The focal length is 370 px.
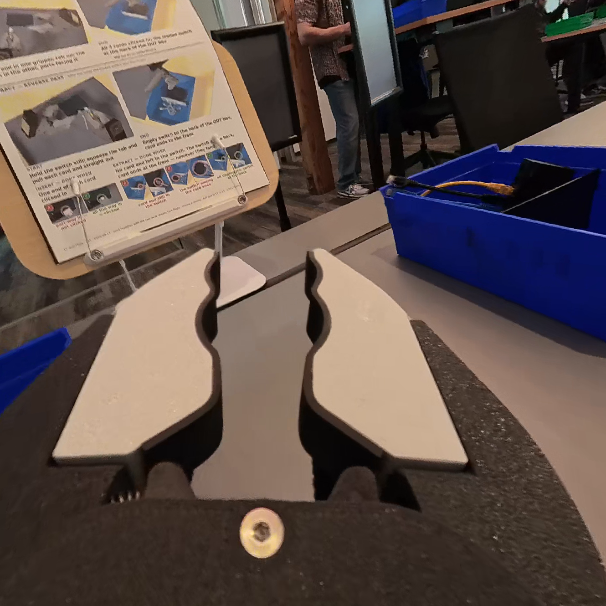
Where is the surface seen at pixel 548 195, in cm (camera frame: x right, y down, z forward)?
(27.1, -12.4, 43.6)

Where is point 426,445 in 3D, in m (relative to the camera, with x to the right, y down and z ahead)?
(0.021, 0.025, 0.070)

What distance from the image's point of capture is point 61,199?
0.386 metres

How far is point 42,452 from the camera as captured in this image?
60mm

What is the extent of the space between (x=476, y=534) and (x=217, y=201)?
457 mm

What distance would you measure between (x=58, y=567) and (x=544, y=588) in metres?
0.063

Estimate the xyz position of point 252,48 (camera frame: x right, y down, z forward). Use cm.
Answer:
(-13.5, -65.7, 88.2)

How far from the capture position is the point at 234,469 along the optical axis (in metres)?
0.301

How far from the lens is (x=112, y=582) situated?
45 mm

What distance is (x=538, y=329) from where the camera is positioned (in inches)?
14.70

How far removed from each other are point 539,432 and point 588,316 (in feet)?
0.408

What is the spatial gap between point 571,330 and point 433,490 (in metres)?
0.374

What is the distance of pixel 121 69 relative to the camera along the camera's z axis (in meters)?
0.407

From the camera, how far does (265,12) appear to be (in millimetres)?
4003

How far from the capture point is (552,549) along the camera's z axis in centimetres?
5.9

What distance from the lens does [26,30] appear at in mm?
370
